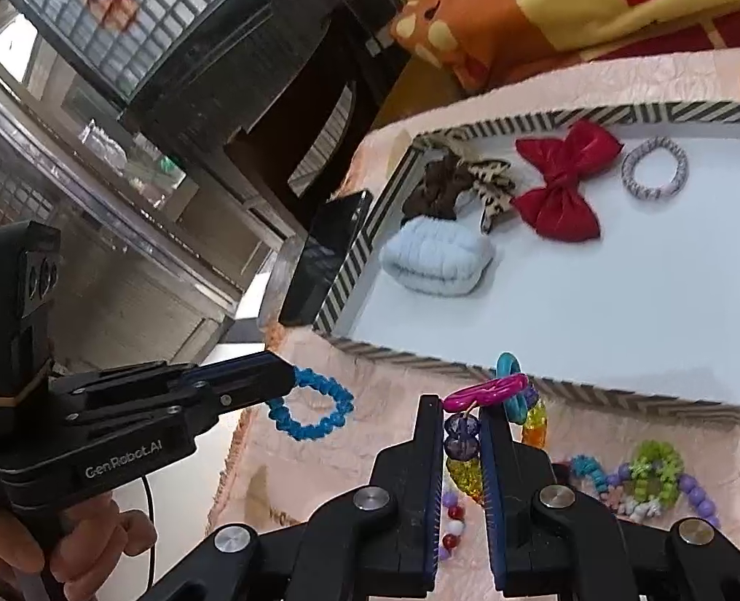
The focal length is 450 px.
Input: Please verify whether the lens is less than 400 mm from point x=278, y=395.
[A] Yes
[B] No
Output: [A]
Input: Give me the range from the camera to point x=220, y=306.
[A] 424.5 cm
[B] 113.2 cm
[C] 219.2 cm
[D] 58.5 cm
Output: [C]
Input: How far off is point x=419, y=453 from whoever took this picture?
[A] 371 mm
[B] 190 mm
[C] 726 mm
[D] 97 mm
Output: [D]
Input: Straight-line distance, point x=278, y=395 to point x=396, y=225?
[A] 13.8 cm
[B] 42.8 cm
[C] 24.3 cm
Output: [C]
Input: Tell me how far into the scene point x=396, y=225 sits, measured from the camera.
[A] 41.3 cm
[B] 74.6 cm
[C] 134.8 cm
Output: [A]
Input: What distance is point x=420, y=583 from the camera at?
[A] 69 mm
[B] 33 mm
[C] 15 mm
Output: [A]
